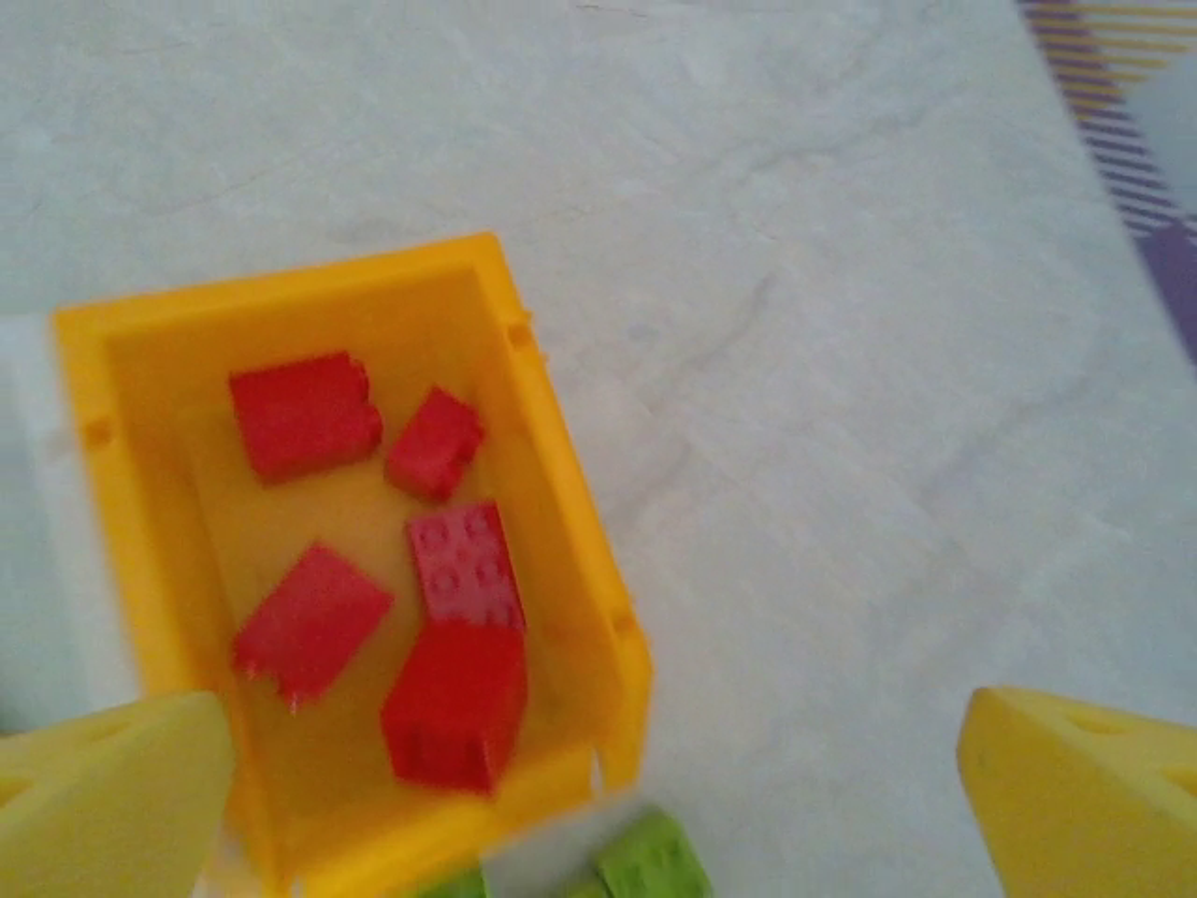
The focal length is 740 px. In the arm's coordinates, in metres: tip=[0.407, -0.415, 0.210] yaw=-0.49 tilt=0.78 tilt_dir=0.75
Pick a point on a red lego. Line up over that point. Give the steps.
Red lego: at (451, 715)
Where the gripper would land: (455, 691)
Offset right in the image ≈ -0.001 m
Offset up in the image ≈ -0.006 m
Image right, in the arm's axes = (cos(yaw), sin(yaw)) = (cos(-0.49), sin(-0.49)) = (0.882, -0.471)
Image up, in the arm's axes = (-sin(yaw), cos(yaw)) = (0.471, 0.882)
Move = offset right × image right + offset up × image up = -0.001 × (0.882, -0.471) + (-0.006) × (0.471, 0.882) = (-0.004, -0.005) m
New position = tip + move = (0.407, -0.415) + (-0.004, -0.005) = (0.403, -0.420) m
Length of the move = √((-0.004)² + (-0.005)²) = 0.006 m
Lined up before the move (within 0.02 m)? 0.006 < 0.02, so yes
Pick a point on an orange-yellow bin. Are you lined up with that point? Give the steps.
Orange-yellow bin: at (201, 537)
Where the gripper would land: (455, 691)
Offset right in the image ≈ -0.078 m
Offset up in the image ≈ 0.047 m
Image right, in the arm's axes = (cos(yaw), sin(yaw)) = (cos(-0.49), sin(-0.49)) = (0.882, -0.471)
Image up, in the arm's axes = (-sin(yaw), cos(yaw)) = (0.471, 0.882)
Move = offset right × image right + offset up × image up = -0.078 × (0.882, -0.471) + 0.047 × (0.471, 0.882) = (-0.047, 0.078) m
New position = tip + move = (0.407, -0.415) + (-0.047, 0.078) = (0.360, -0.337) m
Length of the move = √((-0.047)² + 0.078²) = 0.091 m
Lined up (within 0.02 m)? 0.091 ≥ 0.02, so no
